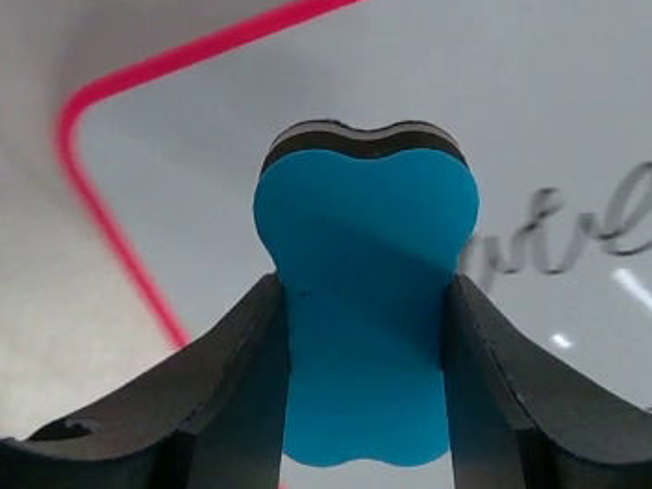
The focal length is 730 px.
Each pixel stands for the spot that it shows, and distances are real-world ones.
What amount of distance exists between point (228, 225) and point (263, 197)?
0.140 meters

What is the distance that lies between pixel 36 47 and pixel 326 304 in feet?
0.481

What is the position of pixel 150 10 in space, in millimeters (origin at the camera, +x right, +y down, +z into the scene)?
(-57, -77, 237)

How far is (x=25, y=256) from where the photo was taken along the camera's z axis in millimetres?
241

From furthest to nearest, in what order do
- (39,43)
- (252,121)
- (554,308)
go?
(554,308)
(252,121)
(39,43)

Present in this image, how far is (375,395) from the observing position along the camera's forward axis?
146 millimetres

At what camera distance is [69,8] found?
228 millimetres

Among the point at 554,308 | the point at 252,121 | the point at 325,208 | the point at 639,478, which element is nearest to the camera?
the point at 639,478

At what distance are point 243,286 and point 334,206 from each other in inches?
5.89

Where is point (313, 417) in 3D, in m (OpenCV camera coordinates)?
(-0.002, 0.034, 0.148)

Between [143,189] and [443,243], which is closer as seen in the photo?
[443,243]

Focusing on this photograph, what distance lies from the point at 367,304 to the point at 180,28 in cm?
14.5

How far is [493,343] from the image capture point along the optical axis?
103 mm

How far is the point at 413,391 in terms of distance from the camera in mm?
146

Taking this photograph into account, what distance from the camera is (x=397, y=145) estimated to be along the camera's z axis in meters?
0.129

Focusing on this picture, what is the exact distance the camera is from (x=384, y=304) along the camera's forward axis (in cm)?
13.7

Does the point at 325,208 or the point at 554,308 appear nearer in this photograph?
the point at 325,208

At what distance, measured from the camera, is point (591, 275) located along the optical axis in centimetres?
33.9

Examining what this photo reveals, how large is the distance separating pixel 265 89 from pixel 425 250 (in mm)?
143

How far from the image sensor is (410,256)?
13.3cm

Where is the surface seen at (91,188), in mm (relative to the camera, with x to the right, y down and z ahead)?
(-77, -19, 244)

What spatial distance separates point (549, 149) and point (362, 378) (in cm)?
20.3

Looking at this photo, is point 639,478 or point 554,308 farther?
point 554,308
